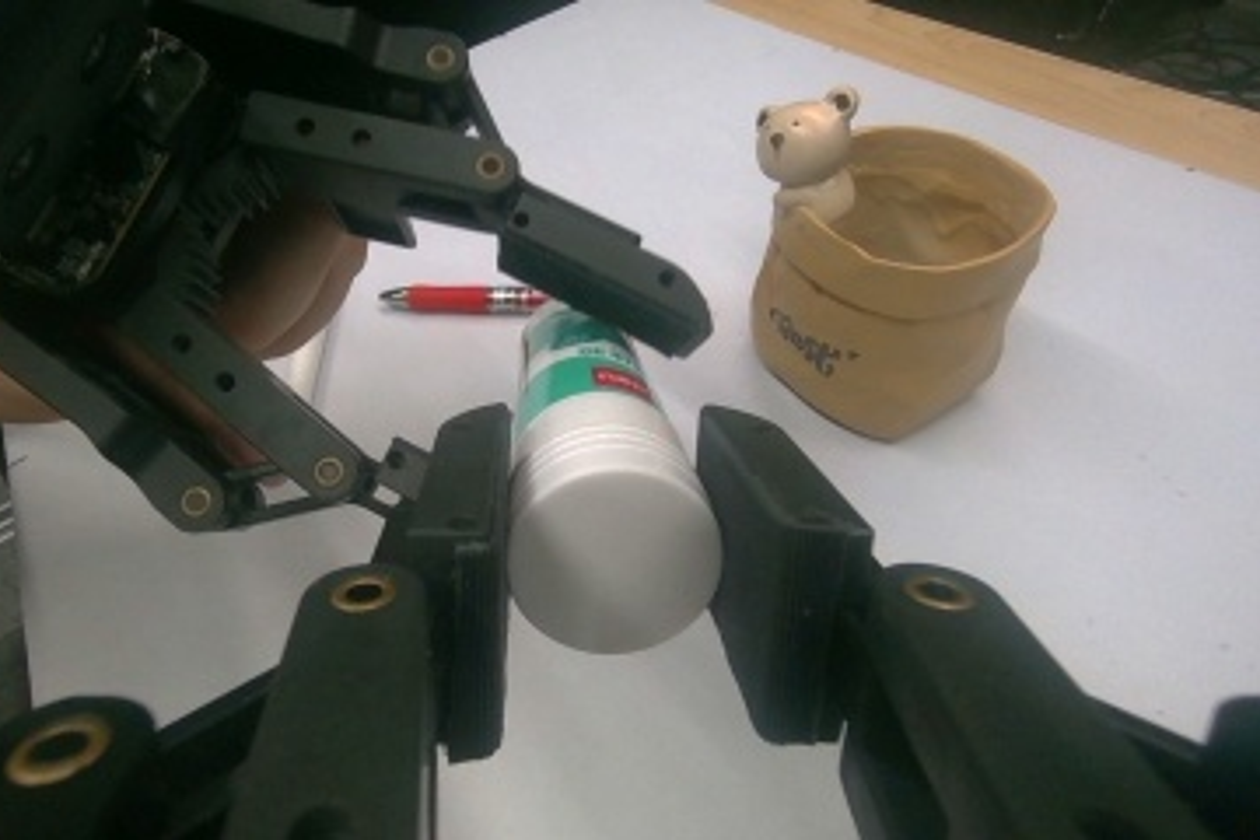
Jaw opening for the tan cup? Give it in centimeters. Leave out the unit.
7.5
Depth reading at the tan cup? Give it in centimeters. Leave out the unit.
21.6
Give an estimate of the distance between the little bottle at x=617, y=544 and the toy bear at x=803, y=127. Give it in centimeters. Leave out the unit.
18.7
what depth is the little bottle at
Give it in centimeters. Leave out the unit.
7.9
